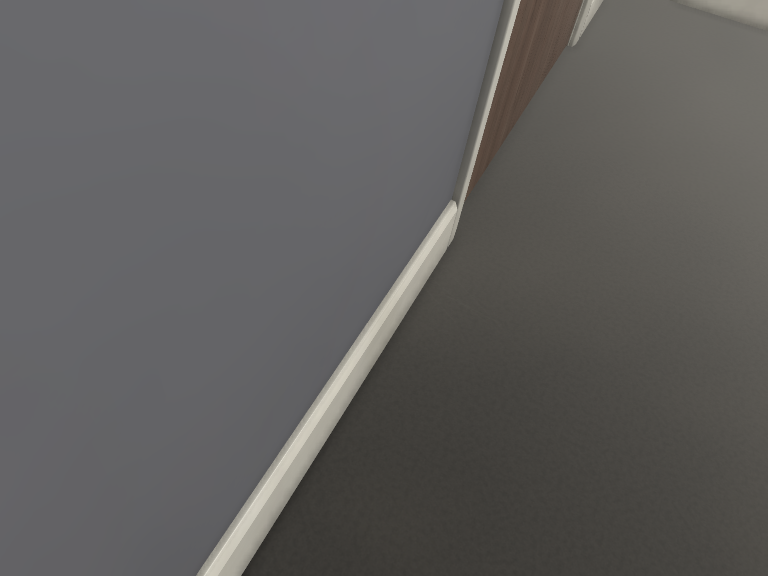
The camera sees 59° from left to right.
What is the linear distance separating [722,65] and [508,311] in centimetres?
112.2

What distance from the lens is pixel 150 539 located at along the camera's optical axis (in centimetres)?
48.4

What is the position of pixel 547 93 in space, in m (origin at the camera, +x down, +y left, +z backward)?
(-0.432, -0.363, -1.498)

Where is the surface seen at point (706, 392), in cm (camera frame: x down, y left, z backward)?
(15.1, -46.7, -97.6)

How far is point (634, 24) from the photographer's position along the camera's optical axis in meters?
1.81

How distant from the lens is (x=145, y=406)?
394 mm

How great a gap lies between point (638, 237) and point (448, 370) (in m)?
0.49

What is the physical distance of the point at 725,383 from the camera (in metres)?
0.99

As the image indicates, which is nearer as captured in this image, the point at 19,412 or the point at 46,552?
the point at 19,412

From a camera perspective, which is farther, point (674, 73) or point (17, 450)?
point (674, 73)

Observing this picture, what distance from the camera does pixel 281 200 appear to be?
0.45m

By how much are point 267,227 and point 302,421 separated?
1.146ft

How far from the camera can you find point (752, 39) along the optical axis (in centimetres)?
184.0

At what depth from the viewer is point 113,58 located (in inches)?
10.05

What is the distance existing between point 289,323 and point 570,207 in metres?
0.80

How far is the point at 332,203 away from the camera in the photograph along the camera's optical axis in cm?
54.8

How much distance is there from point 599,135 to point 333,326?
3.066 feet

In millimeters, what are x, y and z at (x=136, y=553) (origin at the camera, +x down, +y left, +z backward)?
(185, 173, -471)

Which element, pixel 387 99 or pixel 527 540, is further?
pixel 527 540

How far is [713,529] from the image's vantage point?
0.83m

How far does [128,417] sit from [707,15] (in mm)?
2047

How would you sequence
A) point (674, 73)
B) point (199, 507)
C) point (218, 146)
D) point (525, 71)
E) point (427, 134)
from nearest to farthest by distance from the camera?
1. point (218, 146)
2. point (199, 507)
3. point (427, 134)
4. point (525, 71)
5. point (674, 73)

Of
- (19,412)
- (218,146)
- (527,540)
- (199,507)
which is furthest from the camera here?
(527,540)
